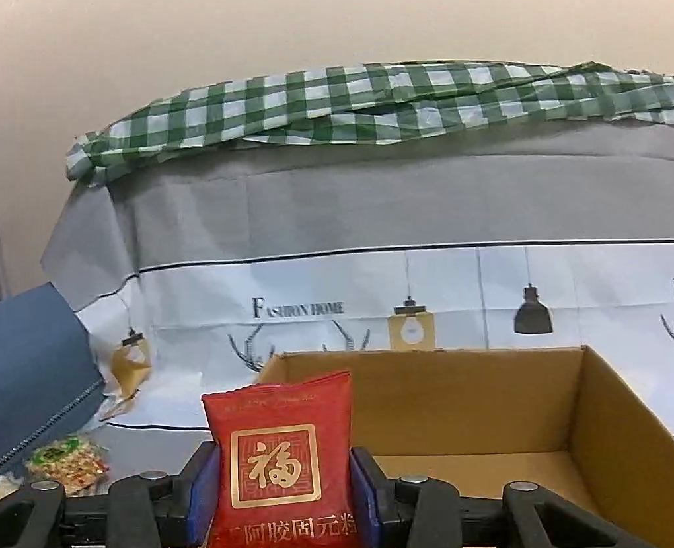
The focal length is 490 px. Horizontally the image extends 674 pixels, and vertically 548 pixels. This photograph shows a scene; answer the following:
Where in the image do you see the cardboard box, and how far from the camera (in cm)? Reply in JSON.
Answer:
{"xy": [639, 426], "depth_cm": 27.9}

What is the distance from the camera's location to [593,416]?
359 mm

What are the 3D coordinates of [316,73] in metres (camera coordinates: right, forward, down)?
(-0.025, 0.728, -0.315)

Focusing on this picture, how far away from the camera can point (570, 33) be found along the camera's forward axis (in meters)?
0.744

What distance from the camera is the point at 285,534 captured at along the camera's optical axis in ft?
0.378

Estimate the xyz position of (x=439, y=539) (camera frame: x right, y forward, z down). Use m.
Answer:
(0.018, 0.071, 0.042)

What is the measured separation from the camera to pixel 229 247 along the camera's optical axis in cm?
69.8

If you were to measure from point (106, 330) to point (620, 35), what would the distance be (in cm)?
99.3

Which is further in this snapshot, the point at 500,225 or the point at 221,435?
the point at 500,225

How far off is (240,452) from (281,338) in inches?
21.40

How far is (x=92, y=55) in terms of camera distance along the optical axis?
86.9 cm

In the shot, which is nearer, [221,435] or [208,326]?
[221,435]

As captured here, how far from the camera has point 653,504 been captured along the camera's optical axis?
0.240 m

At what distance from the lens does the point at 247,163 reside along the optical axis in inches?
27.48

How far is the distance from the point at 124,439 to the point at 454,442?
370 mm

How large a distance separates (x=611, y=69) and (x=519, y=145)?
228 millimetres

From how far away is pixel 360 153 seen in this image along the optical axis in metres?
0.677

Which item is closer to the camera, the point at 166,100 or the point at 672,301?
the point at 672,301
